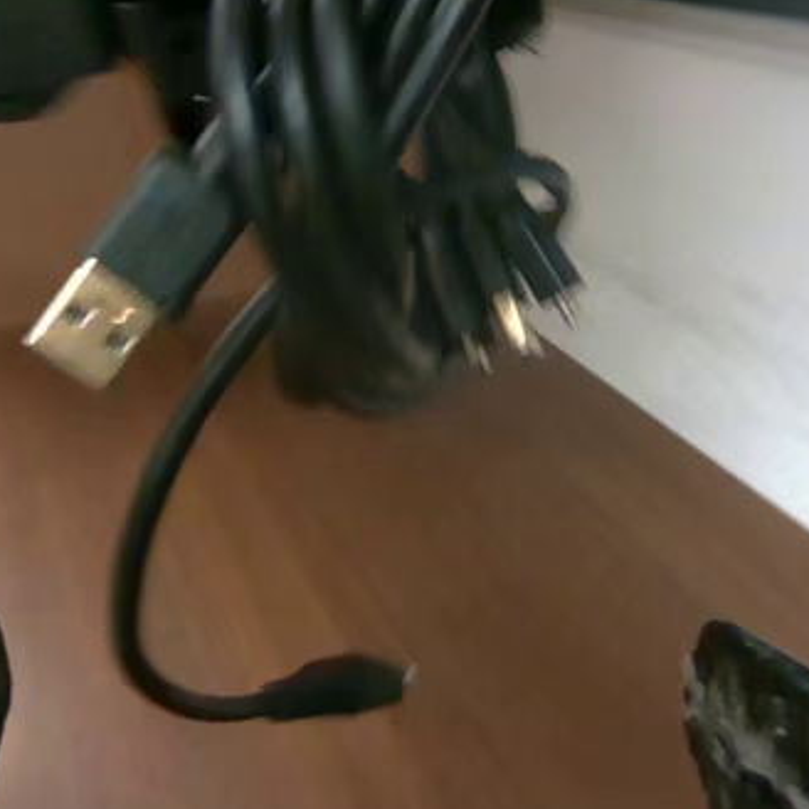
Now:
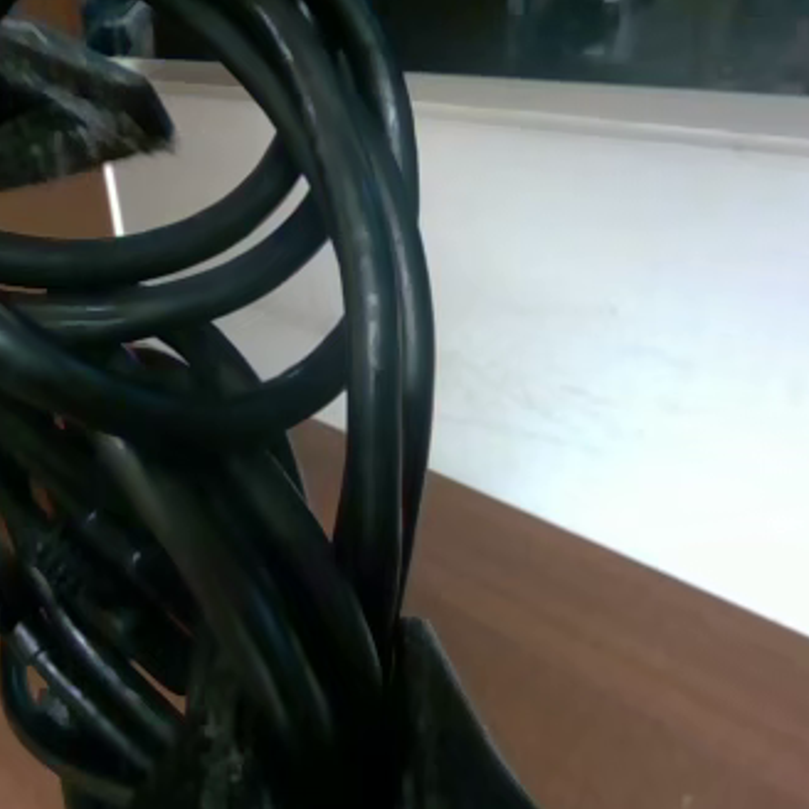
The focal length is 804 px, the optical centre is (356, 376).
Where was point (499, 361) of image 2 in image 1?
out of view
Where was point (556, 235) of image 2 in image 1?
out of view
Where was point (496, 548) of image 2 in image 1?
[788, 566]
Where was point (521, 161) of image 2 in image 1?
out of view
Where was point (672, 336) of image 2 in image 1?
out of view
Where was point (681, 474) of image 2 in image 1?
out of view
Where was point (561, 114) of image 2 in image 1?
out of view
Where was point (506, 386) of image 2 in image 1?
out of view
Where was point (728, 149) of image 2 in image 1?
out of view
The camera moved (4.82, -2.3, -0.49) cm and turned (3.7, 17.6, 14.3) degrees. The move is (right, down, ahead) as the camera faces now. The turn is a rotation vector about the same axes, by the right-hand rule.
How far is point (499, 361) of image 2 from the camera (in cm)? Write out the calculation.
Match in image 1: out of view, so can't triangulate
Depth by eye ≈ 74.1 cm
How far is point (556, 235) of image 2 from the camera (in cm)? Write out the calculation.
Match in image 1: out of view, so can't triangulate
Depth by eye ≈ 65.3 cm
